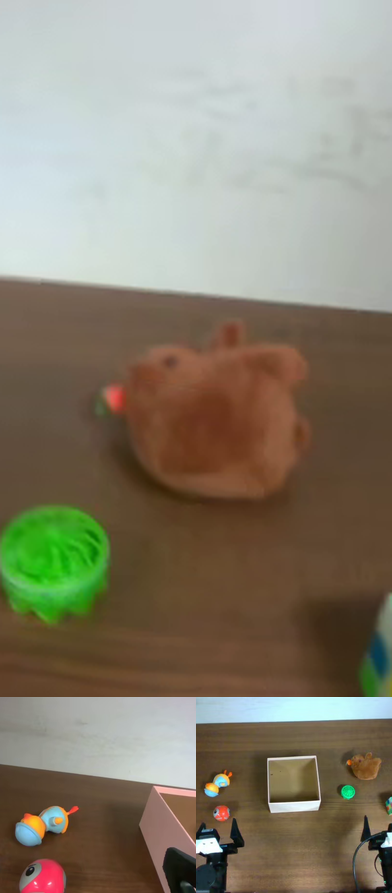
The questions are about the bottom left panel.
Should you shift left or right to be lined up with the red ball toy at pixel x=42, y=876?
left
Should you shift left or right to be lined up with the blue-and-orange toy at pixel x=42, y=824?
left
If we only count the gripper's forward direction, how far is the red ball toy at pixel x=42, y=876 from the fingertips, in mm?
roughly 76 mm
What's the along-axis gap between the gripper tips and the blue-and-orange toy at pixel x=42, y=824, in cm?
roughly 19.3 cm
